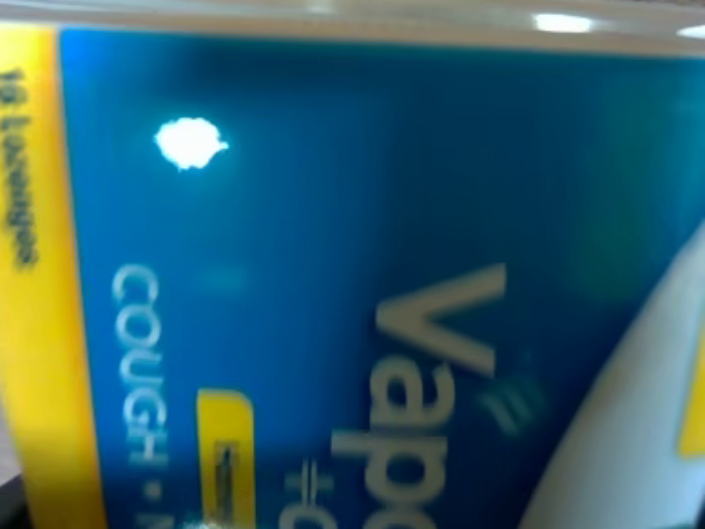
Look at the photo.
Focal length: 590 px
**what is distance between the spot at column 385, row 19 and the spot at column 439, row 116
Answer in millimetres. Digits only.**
132

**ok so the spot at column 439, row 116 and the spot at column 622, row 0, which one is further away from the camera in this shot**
spot at column 622, row 0

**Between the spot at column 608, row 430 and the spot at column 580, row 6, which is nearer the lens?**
spot at column 608, row 430

